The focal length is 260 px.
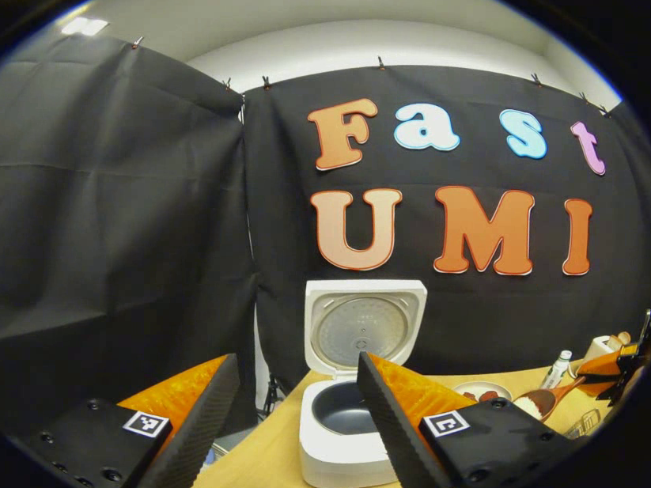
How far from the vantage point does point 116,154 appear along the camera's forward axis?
0.439 m

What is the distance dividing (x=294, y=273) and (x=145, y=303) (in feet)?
1.994

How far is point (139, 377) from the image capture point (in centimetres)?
44.0

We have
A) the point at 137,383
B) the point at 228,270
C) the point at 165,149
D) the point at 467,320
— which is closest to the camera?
the point at 137,383

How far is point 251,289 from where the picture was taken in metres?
1.001

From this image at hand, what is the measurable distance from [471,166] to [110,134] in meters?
1.073

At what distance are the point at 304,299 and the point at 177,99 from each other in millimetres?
1018

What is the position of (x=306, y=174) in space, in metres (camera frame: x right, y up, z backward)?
(-0.069, 0.310, -0.954)

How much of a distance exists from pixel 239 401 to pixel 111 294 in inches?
36.47

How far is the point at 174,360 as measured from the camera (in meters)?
0.575

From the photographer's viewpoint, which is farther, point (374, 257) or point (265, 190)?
point (265, 190)

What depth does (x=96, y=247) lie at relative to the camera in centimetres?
37.8

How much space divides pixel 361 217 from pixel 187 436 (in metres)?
0.858

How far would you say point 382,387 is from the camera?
100 millimetres

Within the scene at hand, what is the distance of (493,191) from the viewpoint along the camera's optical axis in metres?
0.683

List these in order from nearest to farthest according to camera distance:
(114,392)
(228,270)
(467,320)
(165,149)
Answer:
(114,392)
(165,149)
(467,320)
(228,270)

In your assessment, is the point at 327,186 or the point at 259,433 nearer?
the point at 259,433

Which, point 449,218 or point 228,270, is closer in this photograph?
point 449,218

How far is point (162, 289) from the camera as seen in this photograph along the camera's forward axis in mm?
569

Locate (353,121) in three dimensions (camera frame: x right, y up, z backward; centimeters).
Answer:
(12.4, 54.0, -87.6)

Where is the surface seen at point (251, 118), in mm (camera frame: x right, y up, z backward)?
(-330, 683, -1023)

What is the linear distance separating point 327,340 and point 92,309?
1.699 feet

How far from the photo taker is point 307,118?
0.947 metres
